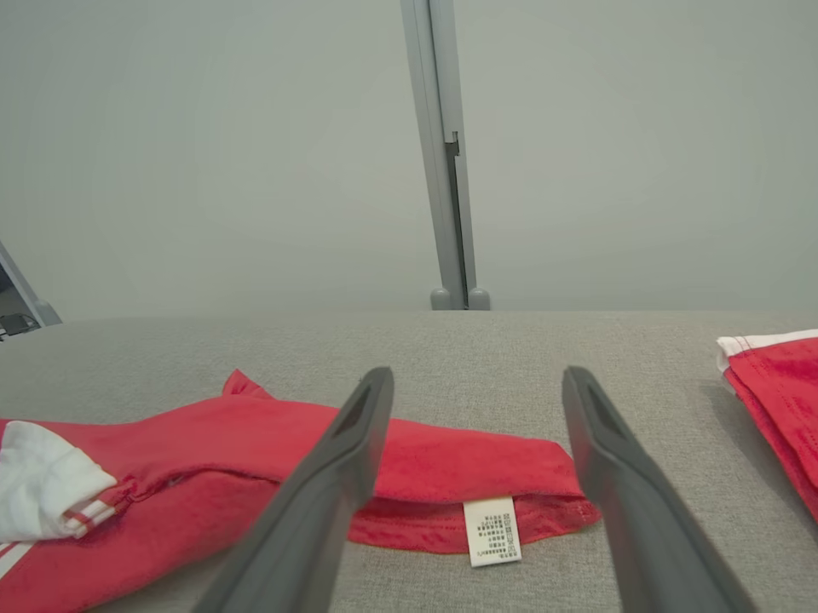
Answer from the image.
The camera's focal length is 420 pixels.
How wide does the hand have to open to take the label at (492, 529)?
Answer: ~26mm
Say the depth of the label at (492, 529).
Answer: ~210mm
